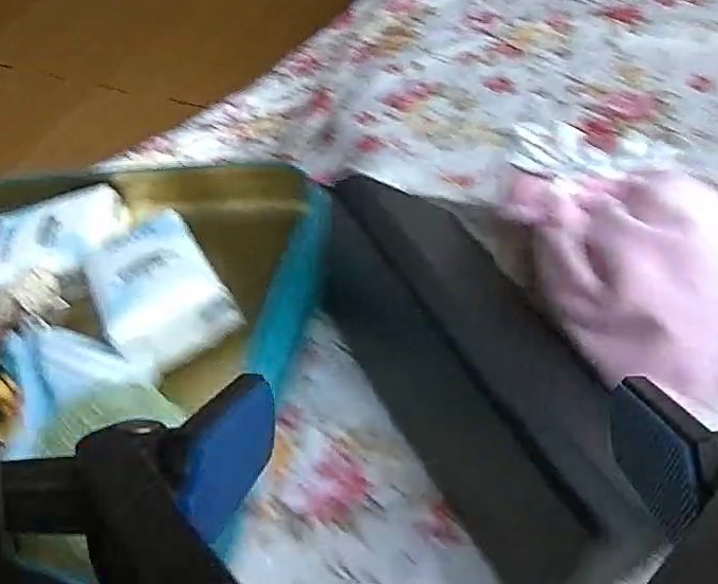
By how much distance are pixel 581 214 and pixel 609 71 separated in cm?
15.1

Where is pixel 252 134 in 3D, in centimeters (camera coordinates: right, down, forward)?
(-8.1, -11.6, 58.0)

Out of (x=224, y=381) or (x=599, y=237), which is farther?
(x=224, y=381)

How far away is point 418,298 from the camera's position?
25.2 cm

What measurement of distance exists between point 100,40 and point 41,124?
23.6 cm

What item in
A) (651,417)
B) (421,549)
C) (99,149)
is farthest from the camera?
(99,149)

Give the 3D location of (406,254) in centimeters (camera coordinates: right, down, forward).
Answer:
(1.6, -1.3, 26.4)

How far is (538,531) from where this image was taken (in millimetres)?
208

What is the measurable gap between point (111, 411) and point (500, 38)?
0.996ft

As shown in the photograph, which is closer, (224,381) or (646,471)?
(646,471)

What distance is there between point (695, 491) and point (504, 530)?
14.4 centimetres

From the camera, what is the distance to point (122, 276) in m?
0.34

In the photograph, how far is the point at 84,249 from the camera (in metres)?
0.38

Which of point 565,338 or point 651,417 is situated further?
point 565,338

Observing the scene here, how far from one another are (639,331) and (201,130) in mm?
413

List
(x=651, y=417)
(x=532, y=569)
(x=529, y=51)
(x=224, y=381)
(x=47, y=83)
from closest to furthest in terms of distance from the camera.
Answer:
(x=651, y=417) < (x=532, y=569) < (x=224, y=381) < (x=529, y=51) < (x=47, y=83)

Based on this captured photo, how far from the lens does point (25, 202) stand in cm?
44.0

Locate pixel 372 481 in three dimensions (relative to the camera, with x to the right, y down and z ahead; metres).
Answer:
(0.004, 0.069, 0.283)

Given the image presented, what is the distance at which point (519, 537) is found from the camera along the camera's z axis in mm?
222

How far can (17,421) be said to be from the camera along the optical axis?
296mm

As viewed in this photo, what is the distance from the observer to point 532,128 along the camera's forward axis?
379 millimetres

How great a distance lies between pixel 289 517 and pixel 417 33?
307 millimetres

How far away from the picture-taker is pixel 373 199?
0.929 ft
